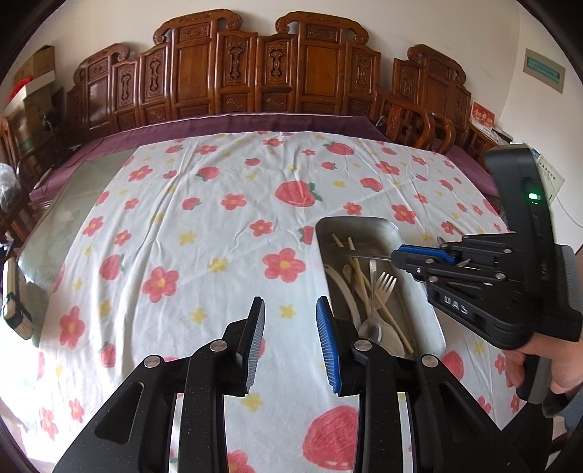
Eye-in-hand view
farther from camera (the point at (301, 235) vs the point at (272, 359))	point at (301, 235)
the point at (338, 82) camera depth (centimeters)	98
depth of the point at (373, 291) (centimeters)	27
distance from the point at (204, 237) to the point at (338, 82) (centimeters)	119
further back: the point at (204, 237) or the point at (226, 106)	point at (226, 106)
